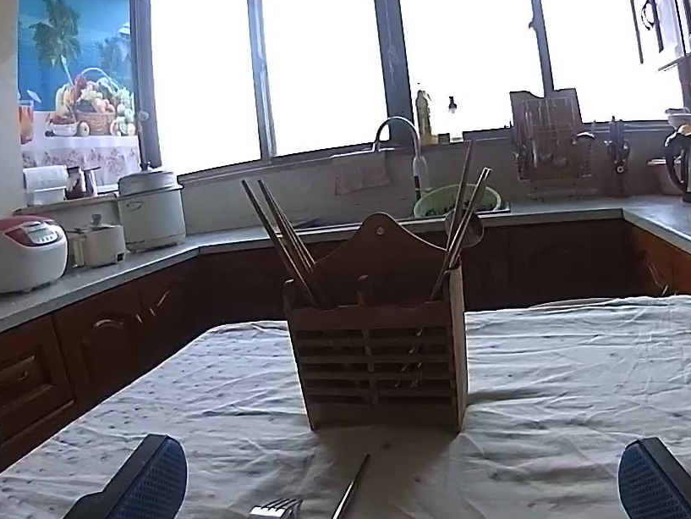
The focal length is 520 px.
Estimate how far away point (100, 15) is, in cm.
200.1
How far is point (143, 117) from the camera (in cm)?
239.8
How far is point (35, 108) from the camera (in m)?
1.67
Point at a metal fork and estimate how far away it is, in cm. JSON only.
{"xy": [263, 518], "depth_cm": 32.0}
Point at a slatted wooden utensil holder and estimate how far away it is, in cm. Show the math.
Pixel: (386, 357)
Edge pixels: (375, 214), (375, 423)
Span in pixels = 423 - 214 = 209 px
True span ≈ 19.0 cm
Depth = focal length · true span / span in pixels = 520 · 19.0 / 209 = 47.3 cm
